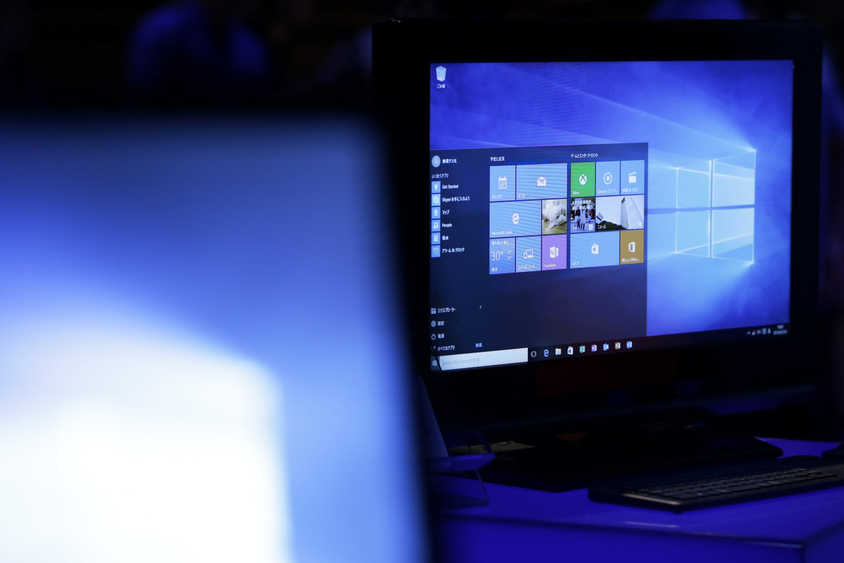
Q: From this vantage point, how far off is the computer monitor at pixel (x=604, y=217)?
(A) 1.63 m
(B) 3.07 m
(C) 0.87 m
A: (A)
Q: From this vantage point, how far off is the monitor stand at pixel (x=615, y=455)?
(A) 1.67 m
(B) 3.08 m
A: (A)
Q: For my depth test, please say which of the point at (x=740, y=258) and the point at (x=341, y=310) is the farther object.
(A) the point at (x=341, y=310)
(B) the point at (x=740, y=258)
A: (B)
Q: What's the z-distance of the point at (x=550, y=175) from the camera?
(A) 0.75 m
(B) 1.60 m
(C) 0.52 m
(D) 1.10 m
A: (B)
